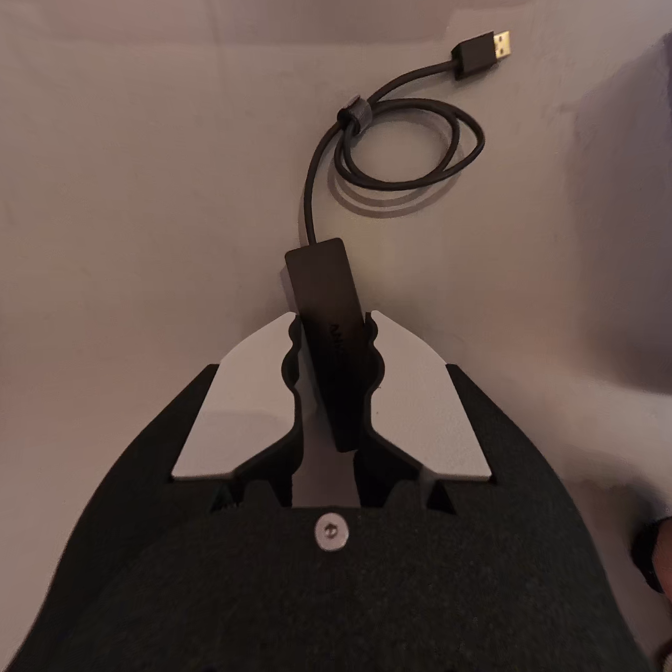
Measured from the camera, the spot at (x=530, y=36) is 18.3 centimetres away.
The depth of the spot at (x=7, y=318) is 13.7 centimetres.
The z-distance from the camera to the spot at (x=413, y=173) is 16.9 centimetres.
